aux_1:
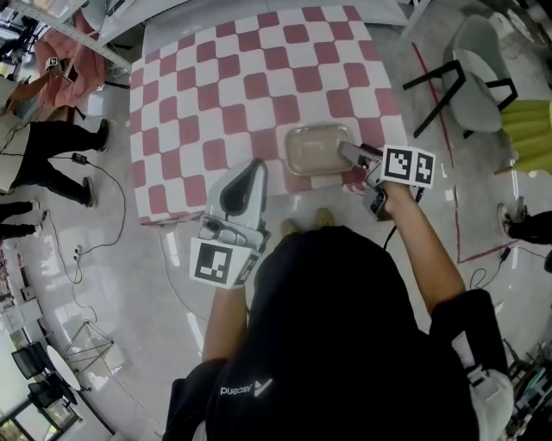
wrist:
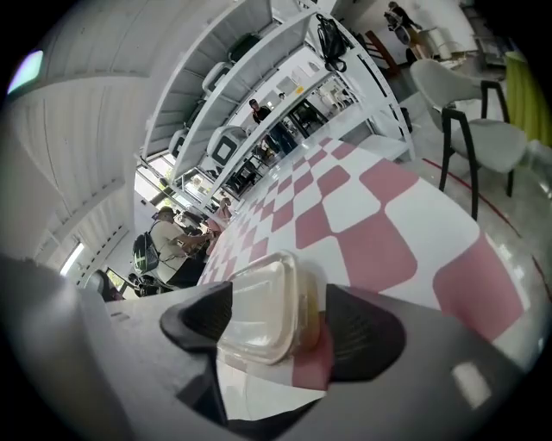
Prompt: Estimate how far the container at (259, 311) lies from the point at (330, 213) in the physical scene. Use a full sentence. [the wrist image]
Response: The 3D distance between the point at (330, 213) and the container at (259, 311) comes to 20.3 cm.

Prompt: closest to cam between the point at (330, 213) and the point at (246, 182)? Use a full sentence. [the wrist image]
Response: Comparing the point at (330, 213) with the point at (246, 182), the nearer to the camera is the point at (330, 213).

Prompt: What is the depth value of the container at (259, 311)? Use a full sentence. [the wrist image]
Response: Looking through the camera, the container at (259, 311) is about 18.7 cm away.

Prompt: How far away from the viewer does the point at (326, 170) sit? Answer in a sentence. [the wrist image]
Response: The distance between the camera and the point at (326, 170) comes out to 30.6 cm.

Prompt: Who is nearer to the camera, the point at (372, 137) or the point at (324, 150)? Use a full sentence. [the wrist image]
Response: For the point at (372, 137) versus the point at (324, 150), closer to the camera is the point at (324, 150).

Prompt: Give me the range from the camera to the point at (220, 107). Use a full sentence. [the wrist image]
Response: Along the camera's viewing axis, the point at (220, 107) is 91.4 cm out.

